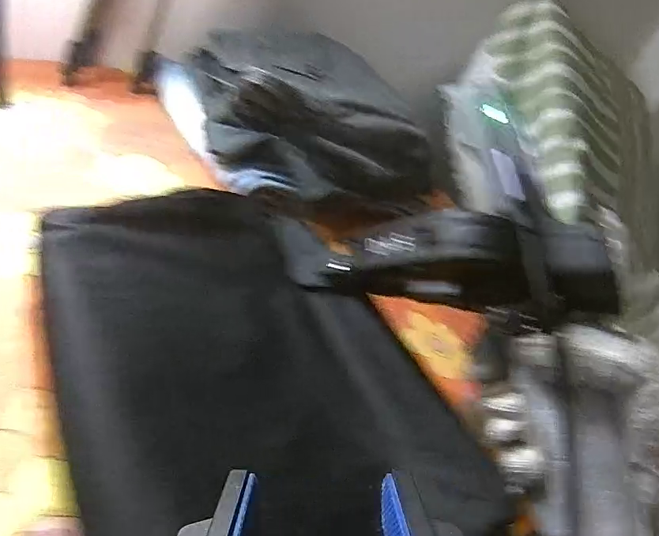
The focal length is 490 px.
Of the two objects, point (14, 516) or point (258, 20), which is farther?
point (258, 20)

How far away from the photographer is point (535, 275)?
17.8 centimetres

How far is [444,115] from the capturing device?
2.834 feet

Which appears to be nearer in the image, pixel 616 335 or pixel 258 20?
pixel 616 335

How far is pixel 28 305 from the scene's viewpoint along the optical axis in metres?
0.221

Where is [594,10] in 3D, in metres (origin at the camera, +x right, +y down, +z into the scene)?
(0.543, -0.568, 0.809)

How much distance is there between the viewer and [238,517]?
9.1 cm

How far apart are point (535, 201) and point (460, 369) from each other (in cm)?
20.5

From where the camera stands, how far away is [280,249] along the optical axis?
0.299m

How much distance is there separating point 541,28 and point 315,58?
1.382ft

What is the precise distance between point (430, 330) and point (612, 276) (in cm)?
23.0

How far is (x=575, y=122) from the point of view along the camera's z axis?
2.203 ft

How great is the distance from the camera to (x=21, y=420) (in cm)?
17.2

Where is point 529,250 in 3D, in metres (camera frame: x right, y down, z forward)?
(0.078, -0.009, 0.180)

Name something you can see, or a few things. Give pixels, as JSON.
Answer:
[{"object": "pants", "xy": [212, 347]}]

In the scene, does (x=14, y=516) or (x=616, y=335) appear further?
(x=616, y=335)

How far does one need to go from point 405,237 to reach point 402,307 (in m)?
0.203

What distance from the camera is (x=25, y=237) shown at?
0.258 metres
